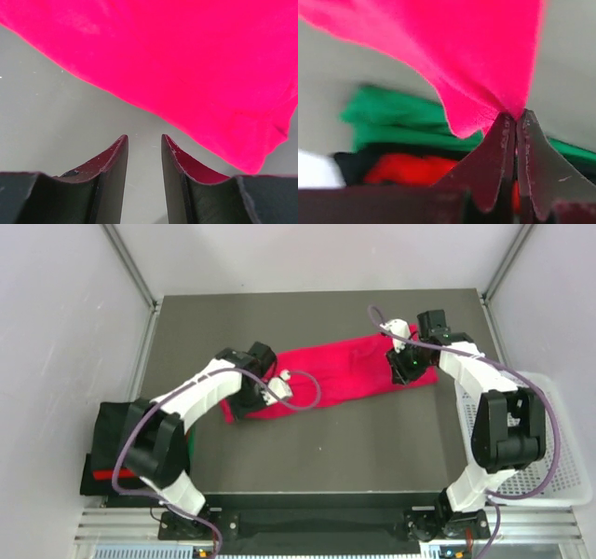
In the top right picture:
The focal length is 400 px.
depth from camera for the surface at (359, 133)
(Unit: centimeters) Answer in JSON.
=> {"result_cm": 30.4}
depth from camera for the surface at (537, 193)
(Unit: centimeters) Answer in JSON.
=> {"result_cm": 7.5}
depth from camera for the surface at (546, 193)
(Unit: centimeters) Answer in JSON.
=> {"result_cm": 7.4}
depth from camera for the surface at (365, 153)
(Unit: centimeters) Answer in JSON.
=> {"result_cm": 28.4}
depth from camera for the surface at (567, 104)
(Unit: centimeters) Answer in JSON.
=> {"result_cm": 25.6}
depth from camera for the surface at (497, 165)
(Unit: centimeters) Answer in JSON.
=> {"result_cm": 9.4}
